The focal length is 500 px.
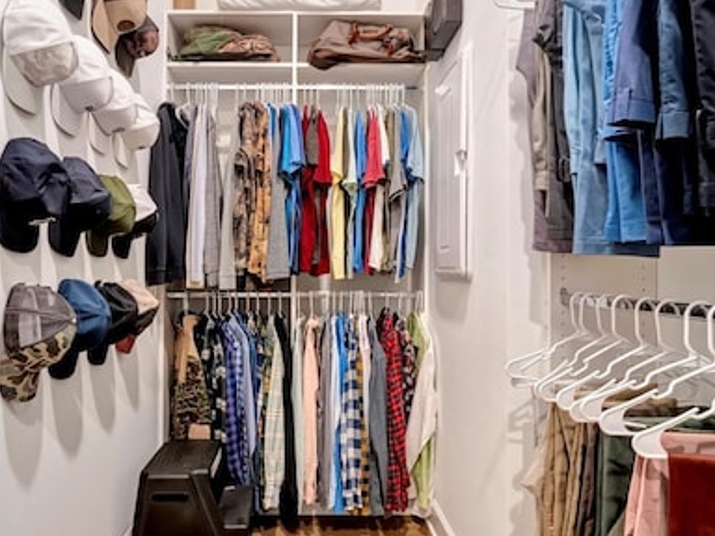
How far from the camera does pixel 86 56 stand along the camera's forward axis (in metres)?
1.24

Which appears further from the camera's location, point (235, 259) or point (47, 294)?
point (235, 259)

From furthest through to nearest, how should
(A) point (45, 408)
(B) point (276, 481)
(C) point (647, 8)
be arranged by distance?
(B) point (276, 481) → (A) point (45, 408) → (C) point (647, 8)

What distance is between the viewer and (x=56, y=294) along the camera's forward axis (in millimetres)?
1154

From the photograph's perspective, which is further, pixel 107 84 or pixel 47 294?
pixel 107 84

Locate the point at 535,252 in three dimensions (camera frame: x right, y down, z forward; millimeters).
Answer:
(507, -46, 1497)

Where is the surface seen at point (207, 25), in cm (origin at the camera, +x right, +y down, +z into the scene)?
(-73, -117, 235)

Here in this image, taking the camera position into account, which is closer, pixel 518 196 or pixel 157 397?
pixel 518 196

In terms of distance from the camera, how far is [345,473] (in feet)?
7.15

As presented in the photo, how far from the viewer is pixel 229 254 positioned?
2175mm

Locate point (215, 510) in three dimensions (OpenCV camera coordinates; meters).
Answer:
(-0.52, 0.88, 1.77)

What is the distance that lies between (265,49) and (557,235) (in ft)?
5.60

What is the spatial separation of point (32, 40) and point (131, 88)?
68 cm

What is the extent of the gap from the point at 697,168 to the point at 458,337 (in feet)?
4.11

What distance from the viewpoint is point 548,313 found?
1483 mm

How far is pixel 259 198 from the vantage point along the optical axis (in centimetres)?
219

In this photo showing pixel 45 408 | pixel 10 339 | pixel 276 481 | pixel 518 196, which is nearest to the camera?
pixel 10 339

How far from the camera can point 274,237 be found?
217 cm

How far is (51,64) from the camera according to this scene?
111 cm

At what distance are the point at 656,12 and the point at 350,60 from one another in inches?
64.2

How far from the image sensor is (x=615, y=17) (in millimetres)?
935

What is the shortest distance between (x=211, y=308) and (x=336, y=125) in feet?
3.46

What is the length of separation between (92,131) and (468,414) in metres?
1.59
